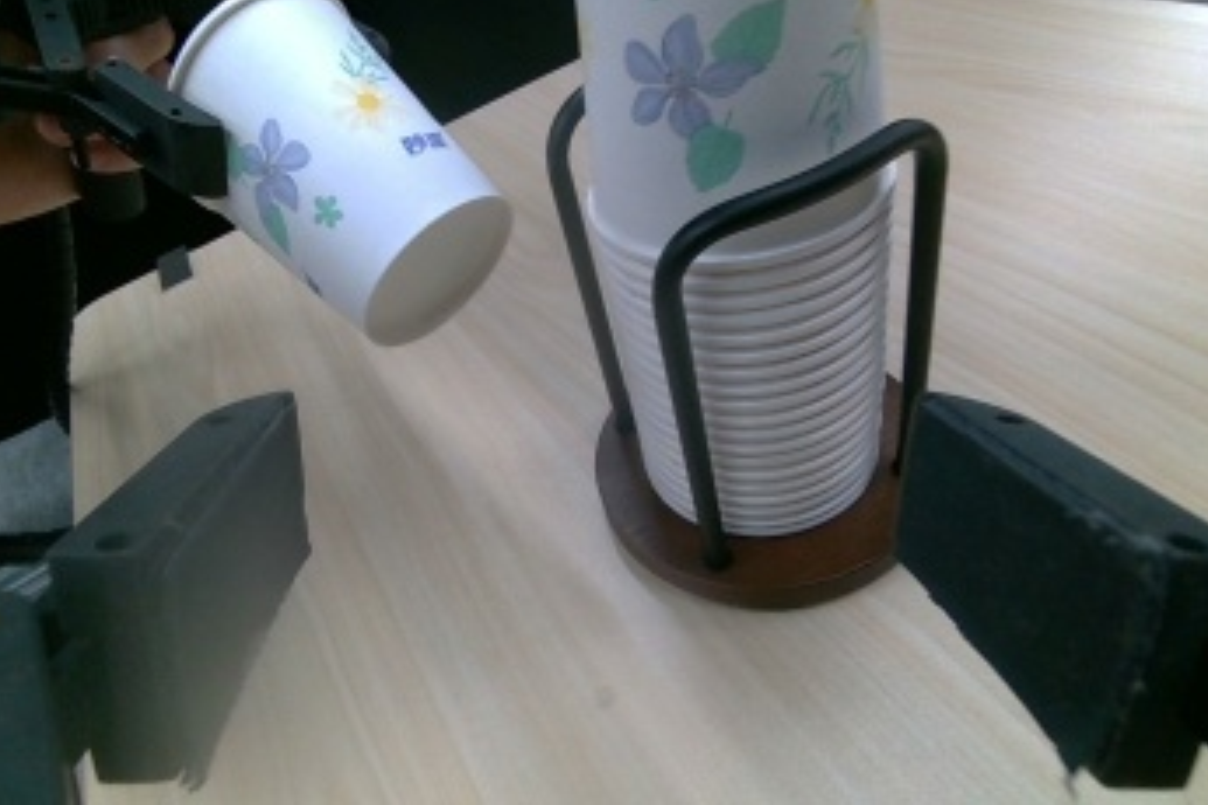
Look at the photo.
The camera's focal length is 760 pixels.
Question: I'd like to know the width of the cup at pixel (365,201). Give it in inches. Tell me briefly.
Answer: Just about 2.3 inches.

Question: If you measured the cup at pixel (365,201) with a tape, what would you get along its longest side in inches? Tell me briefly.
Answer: It measures roughly 3.8 inches.

